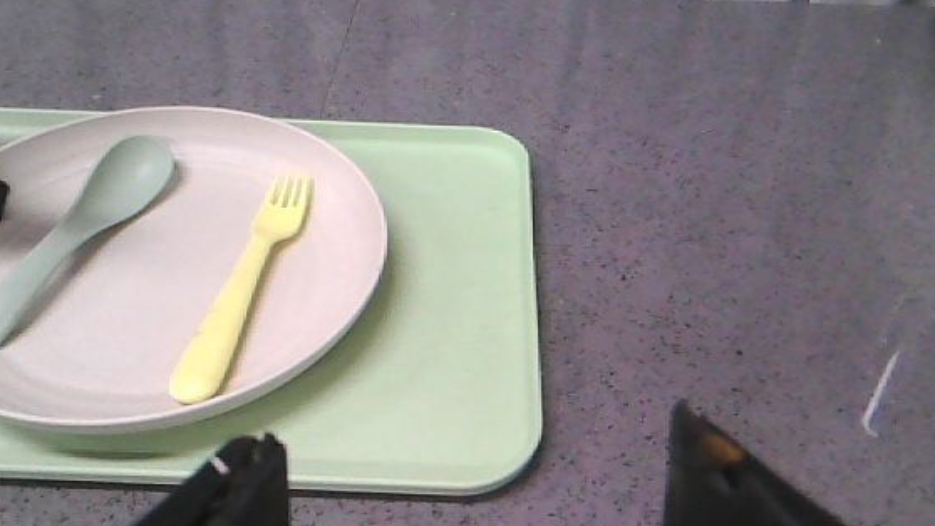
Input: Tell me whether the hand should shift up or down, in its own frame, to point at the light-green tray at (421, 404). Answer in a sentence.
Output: To aim directly at the light-green tray at (421, 404), the end effector must shift, in its own frame, down.
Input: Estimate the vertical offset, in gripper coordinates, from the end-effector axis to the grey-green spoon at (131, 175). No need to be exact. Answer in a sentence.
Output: The up/down offset of the grey-green spoon at (131, 175) from the tool axis, in the gripper's frame, is 5 cm down.
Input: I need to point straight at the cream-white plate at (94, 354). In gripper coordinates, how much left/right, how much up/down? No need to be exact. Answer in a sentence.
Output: The sideways and vertical offset from the gripper's axis to the cream-white plate at (94, 354) is 17 cm left and 10 cm down.
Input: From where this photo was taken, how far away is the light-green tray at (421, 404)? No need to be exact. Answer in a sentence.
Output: In camera coordinates, the light-green tray has a depth of 36 cm.
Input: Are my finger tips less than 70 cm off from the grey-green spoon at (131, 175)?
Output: Yes.
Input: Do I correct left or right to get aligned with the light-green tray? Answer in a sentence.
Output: With respect to the fingers, the light-green tray is located on the left.
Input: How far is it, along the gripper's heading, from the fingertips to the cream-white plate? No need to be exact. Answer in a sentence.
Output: The fingertips would come level with the cream-white plate after a forward move of 24 cm.
